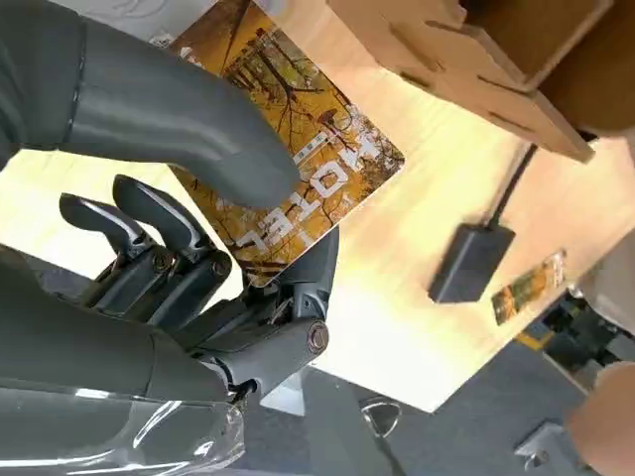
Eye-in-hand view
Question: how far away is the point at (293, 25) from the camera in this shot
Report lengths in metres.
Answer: Approx. 0.270m

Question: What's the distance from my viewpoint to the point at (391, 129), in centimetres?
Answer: Approx. 34.4cm

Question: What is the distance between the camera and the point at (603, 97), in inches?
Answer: Approx. 6.1in

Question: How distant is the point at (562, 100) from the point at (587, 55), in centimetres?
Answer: Approx. 1.8cm

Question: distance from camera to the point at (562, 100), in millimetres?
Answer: Approx. 165mm

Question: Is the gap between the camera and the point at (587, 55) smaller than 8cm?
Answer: No

